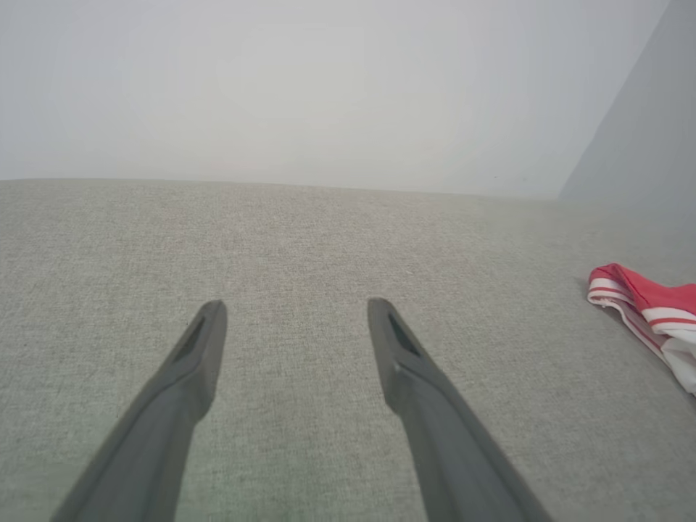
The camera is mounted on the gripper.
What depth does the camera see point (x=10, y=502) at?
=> 12 centimeters
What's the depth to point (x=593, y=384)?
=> 23 centimeters
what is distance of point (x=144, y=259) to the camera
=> 24 centimeters
